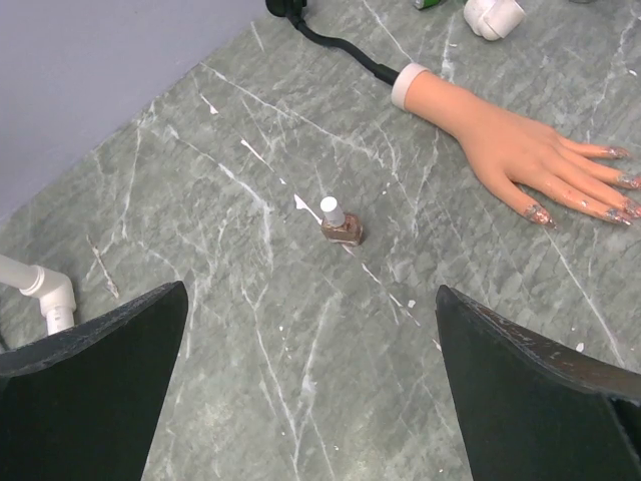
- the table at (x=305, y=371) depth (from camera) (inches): 15.8
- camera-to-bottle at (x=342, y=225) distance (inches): 16.2
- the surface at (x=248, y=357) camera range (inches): 16.6
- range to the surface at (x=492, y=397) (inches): 3.8
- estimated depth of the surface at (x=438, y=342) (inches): 15.0
